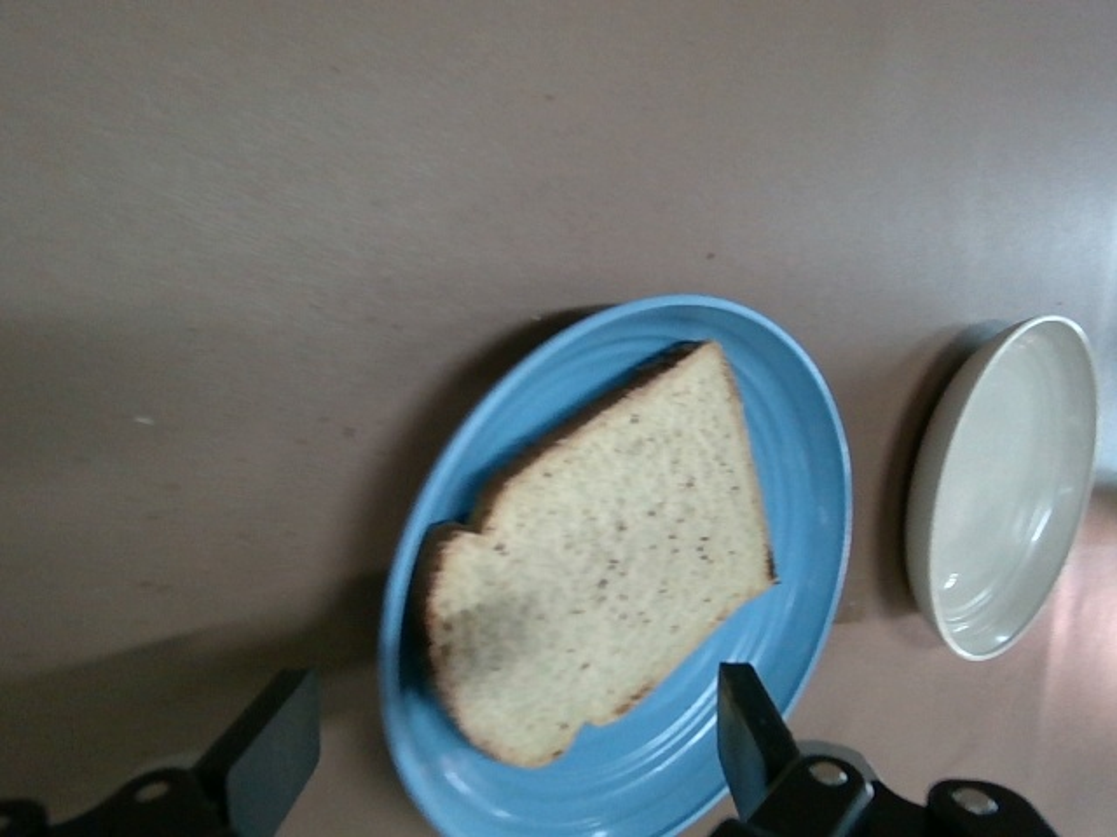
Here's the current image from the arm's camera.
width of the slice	133 mm.
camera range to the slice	219 mm.
